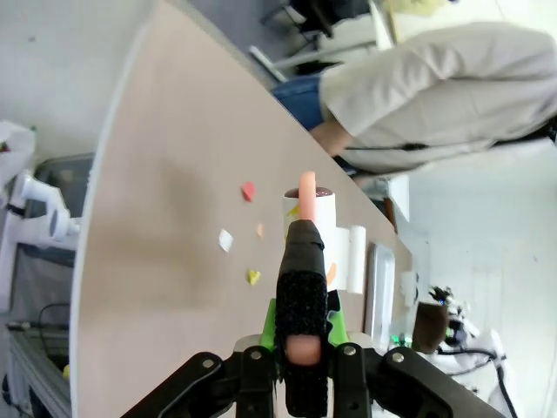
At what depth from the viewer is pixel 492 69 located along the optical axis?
1.593 feet

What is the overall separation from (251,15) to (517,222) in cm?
364.4

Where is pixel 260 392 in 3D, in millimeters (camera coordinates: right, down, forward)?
(-5, 51, 80)

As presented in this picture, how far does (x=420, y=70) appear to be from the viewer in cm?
54.0

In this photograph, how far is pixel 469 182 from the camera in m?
3.40

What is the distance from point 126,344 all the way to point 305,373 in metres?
0.20

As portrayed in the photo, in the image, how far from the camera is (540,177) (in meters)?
2.74

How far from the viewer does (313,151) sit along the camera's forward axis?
0.57 m

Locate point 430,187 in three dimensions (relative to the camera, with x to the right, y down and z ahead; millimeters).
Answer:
(1967, -339, 3764)

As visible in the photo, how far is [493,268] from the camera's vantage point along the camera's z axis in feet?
10.19

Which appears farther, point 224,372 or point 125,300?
point 125,300

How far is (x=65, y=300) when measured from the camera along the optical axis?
0.86 meters

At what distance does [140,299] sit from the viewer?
0.25 meters

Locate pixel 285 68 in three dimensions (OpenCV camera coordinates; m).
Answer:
(0.052, -1.184, 2.386)

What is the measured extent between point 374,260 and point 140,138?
73.5cm

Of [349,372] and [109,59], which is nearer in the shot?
[349,372]

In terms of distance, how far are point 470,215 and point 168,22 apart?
4009mm

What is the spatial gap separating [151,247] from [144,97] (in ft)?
0.44

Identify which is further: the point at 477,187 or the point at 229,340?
the point at 477,187

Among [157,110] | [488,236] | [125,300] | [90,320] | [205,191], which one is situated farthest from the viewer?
[488,236]

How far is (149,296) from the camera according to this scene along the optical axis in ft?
0.84

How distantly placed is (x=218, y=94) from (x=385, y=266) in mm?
908

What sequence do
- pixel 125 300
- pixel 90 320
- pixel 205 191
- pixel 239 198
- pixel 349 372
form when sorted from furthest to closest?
pixel 239 198 → pixel 205 191 → pixel 125 300 → pixel 90 320 → pixel 349 372
